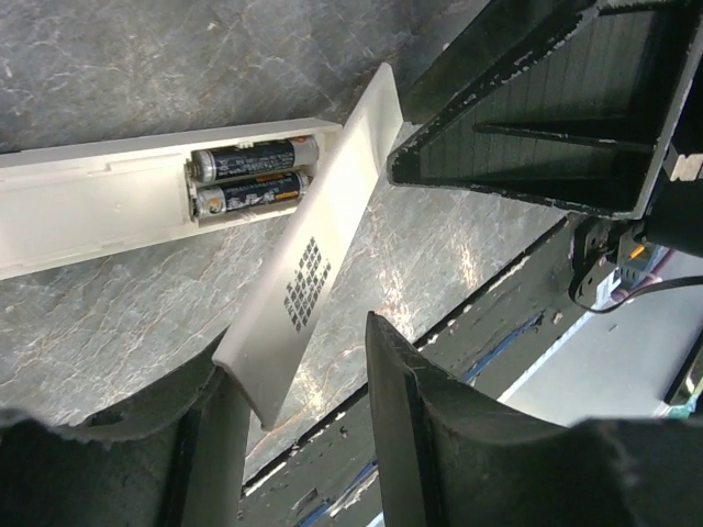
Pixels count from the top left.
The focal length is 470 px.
(1) Please tell me the depth of the point at x=691, y=202 as seen from the camera. Use centimetres.
Solution: 37
(2) What's the additional depth of the point at x=179, y=93 compared with the point at x=86, y=246, in centimetres?
Solution: 2
(3) The point at x=245, y=146 is how far from the camera, in centimetres?
Solution: 15
(4) How far does the camera sit from the point at x=250, y=394, in centimetres?
Solution: 11
(5) What's the z-distance of the point at x=176, y=82 from the camera, in centimetres?
Solution: 15
(6) Estimate depth: the point at x=113, y=122. Use centimetres.
Solution: 14
(7) Now find how far the point at x=113, y=122 is from the point at x=691, y=202. Use centimetres.
Solution: 40
(8) Distance between the point at x=86, y=246 and the point at x=179, y=93 please
Use centimetres.
Solution: 6
